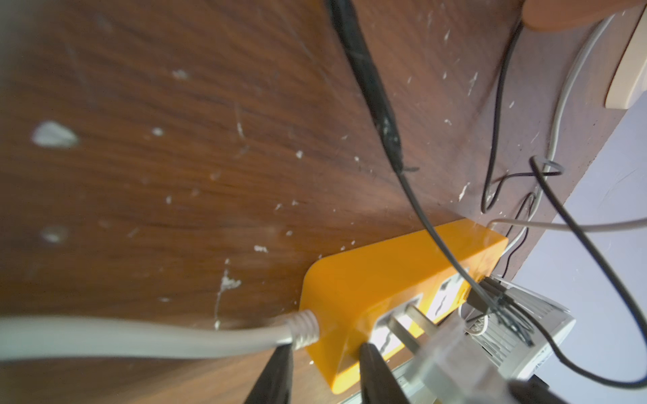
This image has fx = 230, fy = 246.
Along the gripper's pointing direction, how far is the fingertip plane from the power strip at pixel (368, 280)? 1.2 centimeters
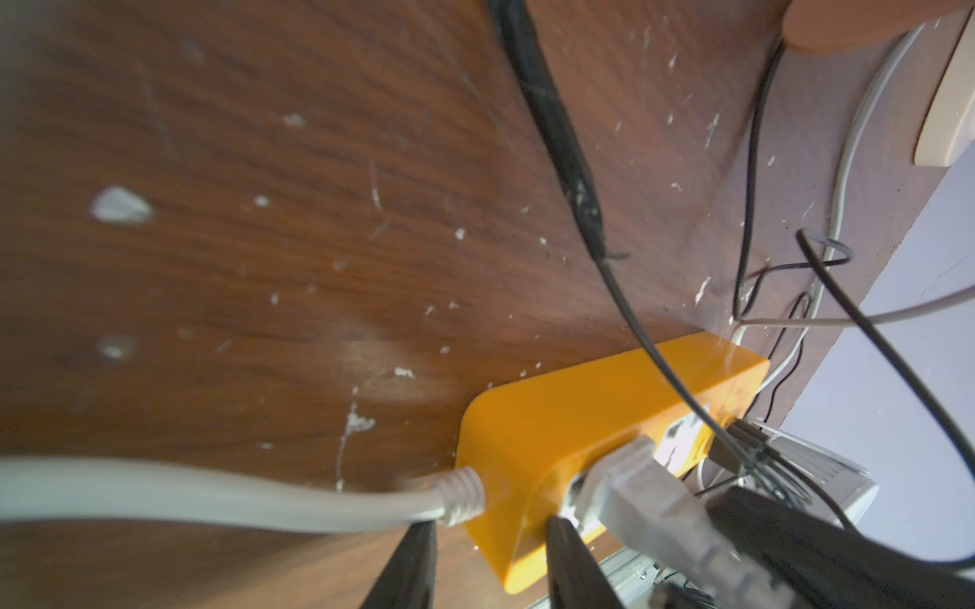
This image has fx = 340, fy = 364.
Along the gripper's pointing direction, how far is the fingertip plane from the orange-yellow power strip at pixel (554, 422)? 1.2 centimeters
